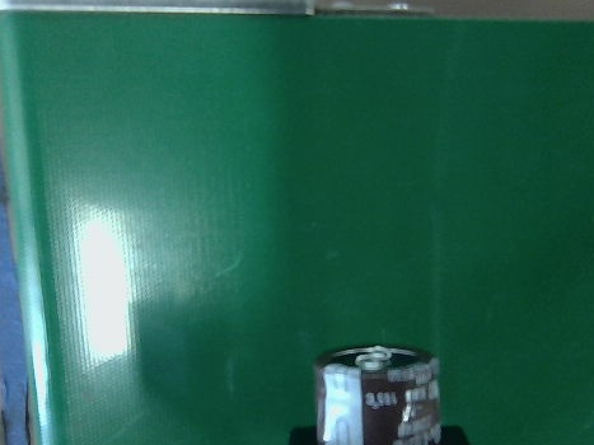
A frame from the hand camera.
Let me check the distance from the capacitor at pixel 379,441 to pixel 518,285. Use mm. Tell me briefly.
72 mm
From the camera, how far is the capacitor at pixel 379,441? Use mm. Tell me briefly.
Approximately 128 mm.
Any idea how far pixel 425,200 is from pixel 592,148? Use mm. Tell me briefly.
I get 53 mm.
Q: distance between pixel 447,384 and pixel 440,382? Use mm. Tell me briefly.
They're about 2 mm apart.
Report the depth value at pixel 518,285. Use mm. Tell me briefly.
Somewhere near 173 mm.
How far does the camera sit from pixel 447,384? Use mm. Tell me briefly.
Around 174 mm.
